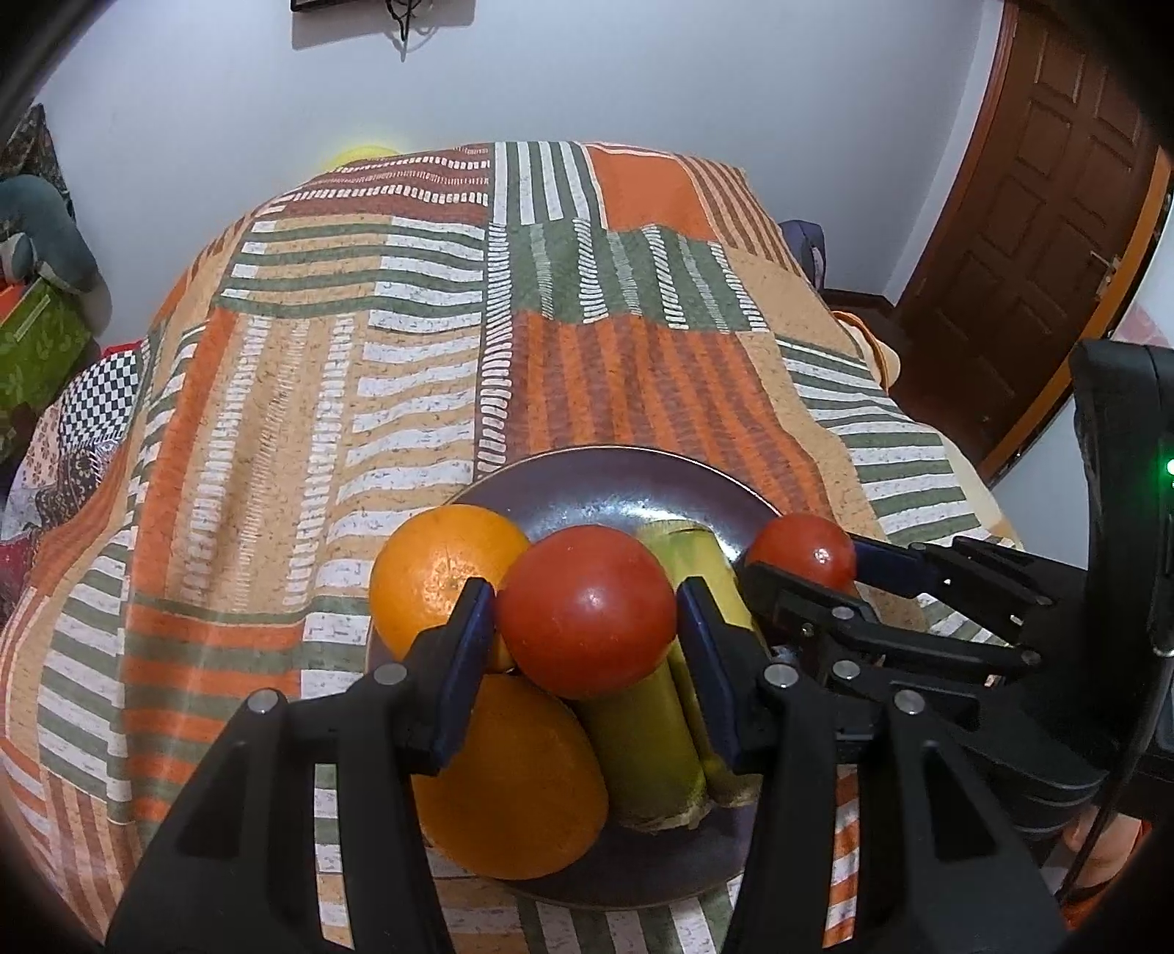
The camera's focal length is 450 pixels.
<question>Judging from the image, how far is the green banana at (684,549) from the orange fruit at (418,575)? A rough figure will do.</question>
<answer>approx. 4 inches</answer>
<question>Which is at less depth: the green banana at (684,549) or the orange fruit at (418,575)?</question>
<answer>the orange fruit</answer>
